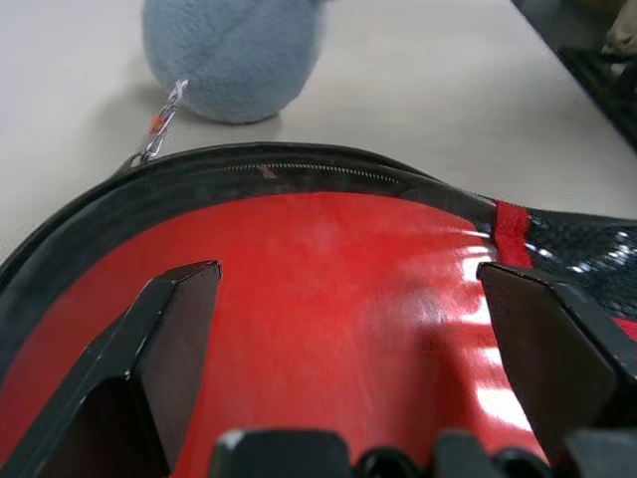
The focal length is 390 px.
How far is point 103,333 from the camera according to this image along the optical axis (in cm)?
6.5

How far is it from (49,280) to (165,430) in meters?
0.074

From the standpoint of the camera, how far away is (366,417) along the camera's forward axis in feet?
0.317

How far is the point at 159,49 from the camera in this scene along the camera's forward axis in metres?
0.170

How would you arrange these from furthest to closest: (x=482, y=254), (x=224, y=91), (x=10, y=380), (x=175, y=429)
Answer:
(x=224, y=91) > (x=482, y=254) > (x=10, y=380) > (x=175, y=429)

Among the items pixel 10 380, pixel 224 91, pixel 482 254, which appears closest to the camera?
pixel 10 380

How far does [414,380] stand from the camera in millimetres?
103

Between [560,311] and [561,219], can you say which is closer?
[560,311]

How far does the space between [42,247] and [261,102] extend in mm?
115

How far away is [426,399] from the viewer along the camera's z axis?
0.100 m

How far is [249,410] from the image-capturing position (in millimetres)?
95

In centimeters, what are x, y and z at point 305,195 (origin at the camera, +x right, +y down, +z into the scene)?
(-0.5, -1.7, 14.7)

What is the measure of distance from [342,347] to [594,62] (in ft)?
0.972

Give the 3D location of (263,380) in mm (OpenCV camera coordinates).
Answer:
(-14, 36, 100)

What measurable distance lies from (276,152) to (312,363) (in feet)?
0.274

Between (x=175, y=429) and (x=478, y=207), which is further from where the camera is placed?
(x=478, y=207)

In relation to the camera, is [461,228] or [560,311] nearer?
[560,311]

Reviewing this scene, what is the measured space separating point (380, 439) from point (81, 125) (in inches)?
8.32

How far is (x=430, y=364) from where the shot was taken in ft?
0.346

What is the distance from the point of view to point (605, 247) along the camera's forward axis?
139mm

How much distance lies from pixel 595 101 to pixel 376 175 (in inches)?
8.14

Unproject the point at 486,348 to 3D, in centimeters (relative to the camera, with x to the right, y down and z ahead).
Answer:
(4.7, 3.0, 10.8)

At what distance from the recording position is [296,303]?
0.380ft
